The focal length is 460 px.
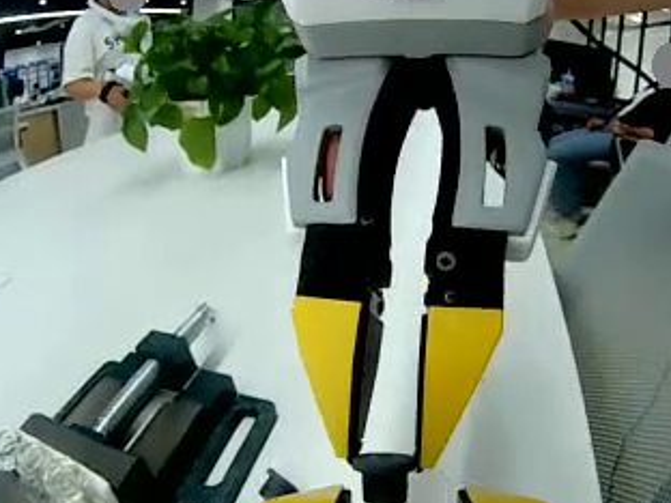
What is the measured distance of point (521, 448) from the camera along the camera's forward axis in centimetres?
21.8

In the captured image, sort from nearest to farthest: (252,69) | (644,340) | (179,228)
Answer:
(644,340) → (179,228) → (252,69)

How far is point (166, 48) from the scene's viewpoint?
67.4 centimetres

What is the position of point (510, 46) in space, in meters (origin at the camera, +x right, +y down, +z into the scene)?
(0.051, -0.064, 0.122)

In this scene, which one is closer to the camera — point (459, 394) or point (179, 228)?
point (459, 394)

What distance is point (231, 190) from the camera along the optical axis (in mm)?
672

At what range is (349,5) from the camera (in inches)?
4.55

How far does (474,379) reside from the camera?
0.11 meters

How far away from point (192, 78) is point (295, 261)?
0.42 meters

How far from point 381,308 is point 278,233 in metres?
0.38

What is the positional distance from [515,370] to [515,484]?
9.8 centimetres

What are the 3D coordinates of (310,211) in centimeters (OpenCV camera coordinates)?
(-0.8, -1.2, 13.7)

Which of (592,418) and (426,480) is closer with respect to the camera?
(426,480)

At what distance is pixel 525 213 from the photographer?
0.12 meters

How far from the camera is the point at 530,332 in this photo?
0.32 m

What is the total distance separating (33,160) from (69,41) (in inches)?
140.75

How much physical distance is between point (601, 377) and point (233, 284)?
311 mm

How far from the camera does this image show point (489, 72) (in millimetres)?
131

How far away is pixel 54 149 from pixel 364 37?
551.0cm

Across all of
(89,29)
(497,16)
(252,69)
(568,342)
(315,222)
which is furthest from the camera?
(89,29)

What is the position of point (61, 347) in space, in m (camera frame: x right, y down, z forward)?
(-0.224, 0.070, 0.316)

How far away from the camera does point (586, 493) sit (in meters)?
0.18

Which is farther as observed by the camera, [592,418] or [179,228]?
[179,228]
